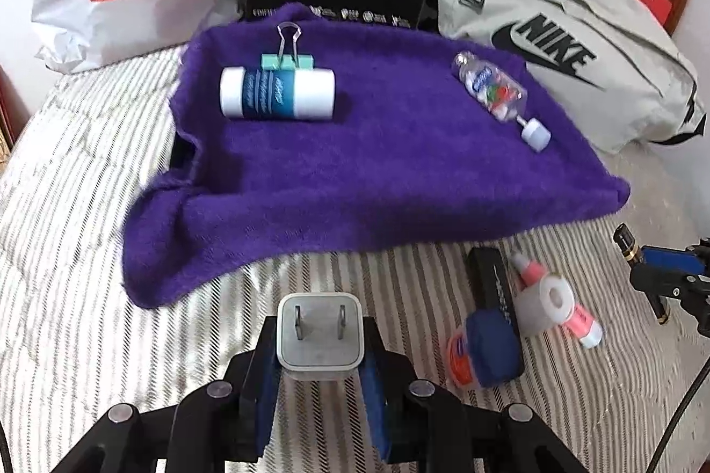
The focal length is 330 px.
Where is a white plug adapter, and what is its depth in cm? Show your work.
Pixel: (320, 334)
Edge pixels: (276, 336), (363, 336)
Apparent size = 363 - 276 = 87 px
Physical size ≈ 2.6 cm
Depth = focal length · physical size / apparent size = 330 · 2.6 / 87 = 9.9 cm
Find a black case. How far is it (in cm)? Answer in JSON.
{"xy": [493, 293], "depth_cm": 16.4}
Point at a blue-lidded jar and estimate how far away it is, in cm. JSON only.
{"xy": [487, 347], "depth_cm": 12.4}
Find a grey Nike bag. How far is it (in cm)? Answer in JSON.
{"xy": [564, 48], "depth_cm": 23.8}
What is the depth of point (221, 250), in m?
0.159
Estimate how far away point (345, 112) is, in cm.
23.4
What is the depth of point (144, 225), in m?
0.132
